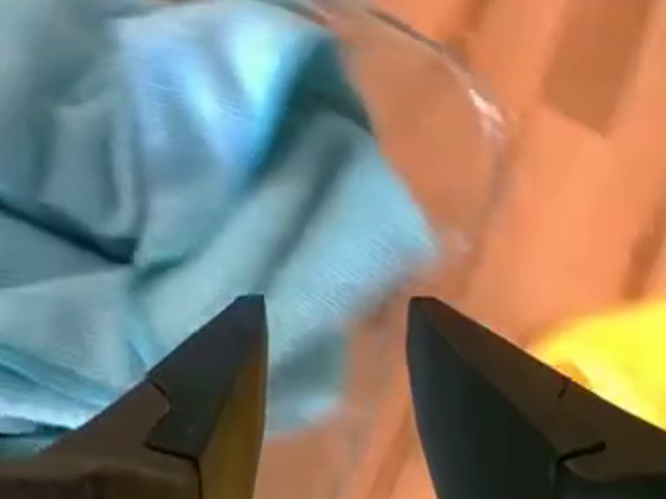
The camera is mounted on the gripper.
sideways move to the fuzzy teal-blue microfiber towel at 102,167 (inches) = 2.3 left
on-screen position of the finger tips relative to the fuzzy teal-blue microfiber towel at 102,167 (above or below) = below
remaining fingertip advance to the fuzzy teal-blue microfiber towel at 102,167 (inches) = 2.6
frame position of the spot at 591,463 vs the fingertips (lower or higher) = lower
